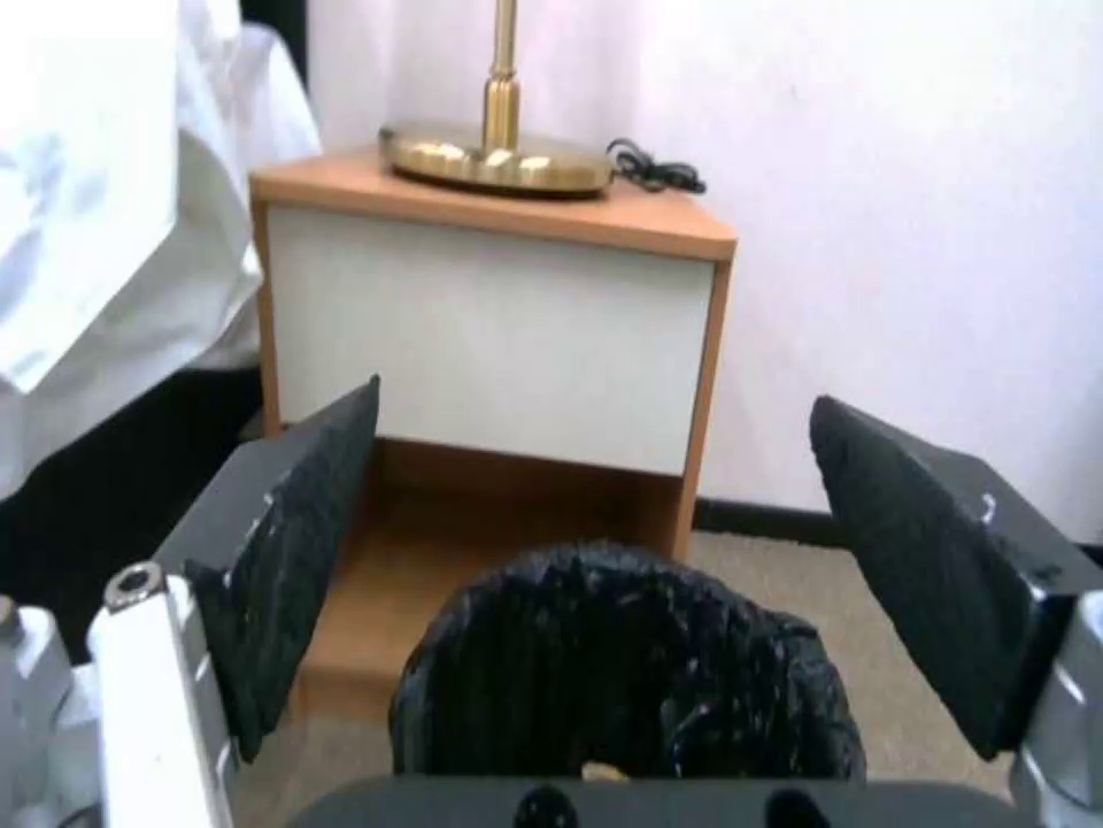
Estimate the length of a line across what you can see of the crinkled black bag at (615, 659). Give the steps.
Real size ≈ 25.6 cm
Edge pixels: (410, 657), (829, 662)
Apparent size = √((829 − 410)² + (662 − 657)²) = 419 px
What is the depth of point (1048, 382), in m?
0.874
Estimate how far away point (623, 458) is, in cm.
48.8
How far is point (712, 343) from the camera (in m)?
0.457
